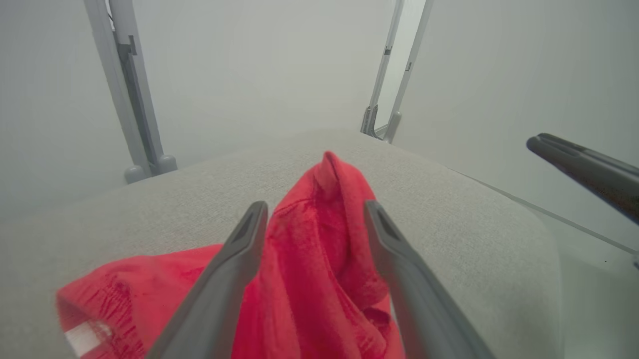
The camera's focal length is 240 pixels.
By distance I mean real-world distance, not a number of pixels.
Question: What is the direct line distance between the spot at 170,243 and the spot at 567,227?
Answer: Just about 119.3 cm.

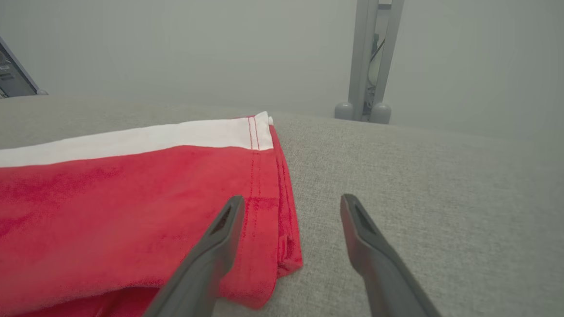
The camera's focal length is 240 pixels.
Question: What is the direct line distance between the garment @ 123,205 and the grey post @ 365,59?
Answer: Just about 46.2 cm.

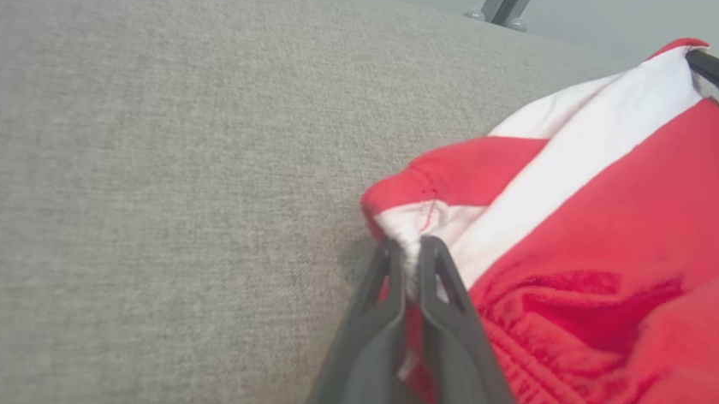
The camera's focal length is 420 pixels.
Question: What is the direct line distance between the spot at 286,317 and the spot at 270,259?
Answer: Just about 1.8 cm.

